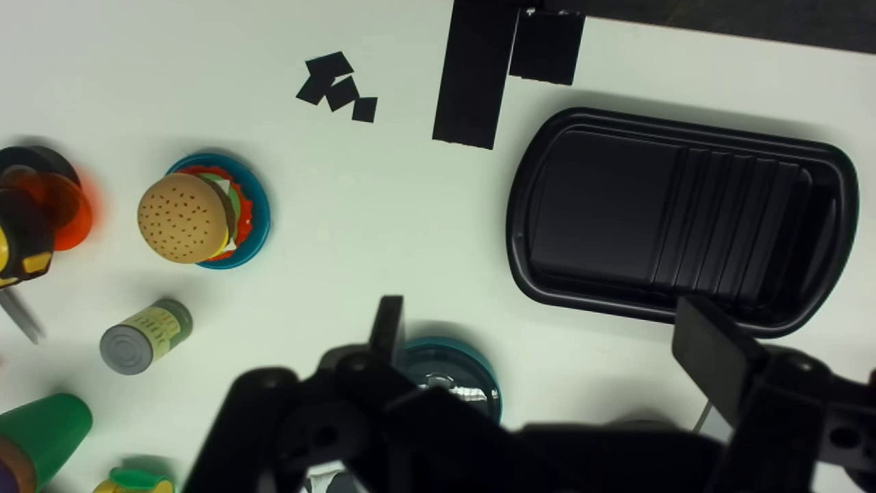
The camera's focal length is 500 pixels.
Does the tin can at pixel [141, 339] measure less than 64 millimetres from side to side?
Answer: yes
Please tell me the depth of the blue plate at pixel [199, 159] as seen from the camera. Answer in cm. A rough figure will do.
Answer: 41 centimetres
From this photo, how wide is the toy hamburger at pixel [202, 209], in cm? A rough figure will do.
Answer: 9 centimetres
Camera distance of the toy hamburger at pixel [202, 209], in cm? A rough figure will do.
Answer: 37 centimetres
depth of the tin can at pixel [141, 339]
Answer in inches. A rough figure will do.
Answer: 16 inches
